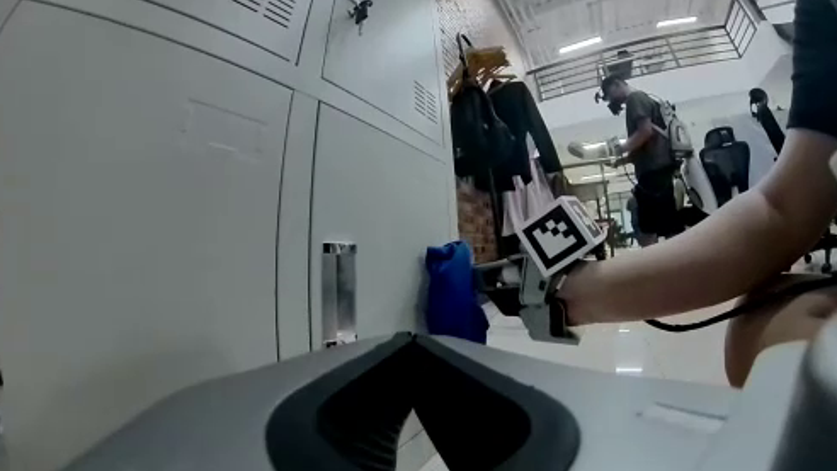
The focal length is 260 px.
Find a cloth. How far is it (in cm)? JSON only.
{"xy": [453, 289], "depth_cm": 31.2}
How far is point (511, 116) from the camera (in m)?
1.364
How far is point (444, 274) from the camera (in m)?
0.318
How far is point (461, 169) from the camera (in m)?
1.173
